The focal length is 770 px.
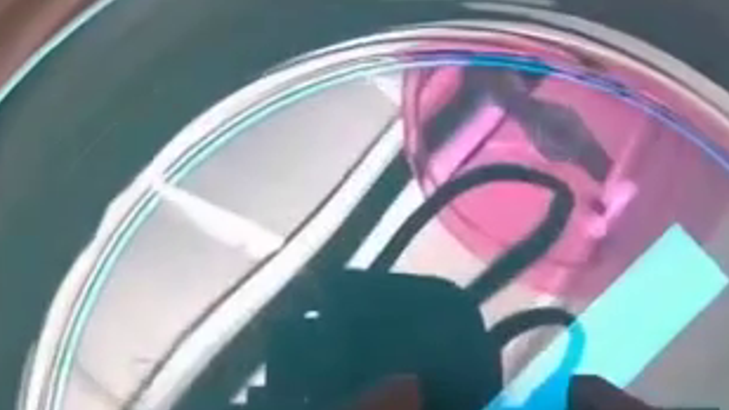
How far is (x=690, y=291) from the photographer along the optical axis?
4.38 inches

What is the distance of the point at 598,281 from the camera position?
0.112 meters

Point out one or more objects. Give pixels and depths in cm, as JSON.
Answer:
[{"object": "cyan plate", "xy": [135, 283], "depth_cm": 12.0}]

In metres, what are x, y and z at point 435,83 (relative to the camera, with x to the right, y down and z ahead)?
(0.011, -0.018, 0.120)

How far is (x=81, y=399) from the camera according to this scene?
0.117 m

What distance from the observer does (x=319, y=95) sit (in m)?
0.122

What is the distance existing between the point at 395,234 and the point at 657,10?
0.052 m

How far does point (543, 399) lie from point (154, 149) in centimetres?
7.1

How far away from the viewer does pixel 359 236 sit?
117 mm

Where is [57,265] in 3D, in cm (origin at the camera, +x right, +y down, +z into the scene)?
(-4.7, 1.0, 12.1)

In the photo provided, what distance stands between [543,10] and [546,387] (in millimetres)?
58

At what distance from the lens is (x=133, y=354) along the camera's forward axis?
0.118m

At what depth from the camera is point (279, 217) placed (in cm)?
11.9

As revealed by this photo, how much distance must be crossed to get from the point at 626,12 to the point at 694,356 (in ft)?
0.175

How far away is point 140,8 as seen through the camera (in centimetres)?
12.3
